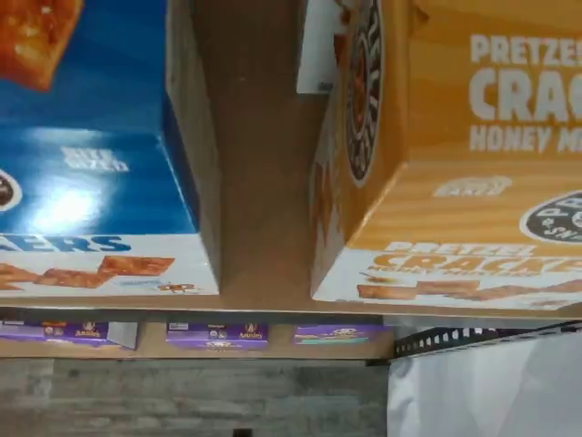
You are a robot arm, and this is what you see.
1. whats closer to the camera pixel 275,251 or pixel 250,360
pixel 275,251
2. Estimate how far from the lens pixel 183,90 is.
approximately 5.5 inches
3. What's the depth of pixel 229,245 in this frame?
approximately 12.5 inches
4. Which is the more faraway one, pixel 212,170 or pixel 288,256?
pixel 288,256
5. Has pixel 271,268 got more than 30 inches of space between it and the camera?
no
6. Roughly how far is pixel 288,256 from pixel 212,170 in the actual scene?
approximately 3.4 inches
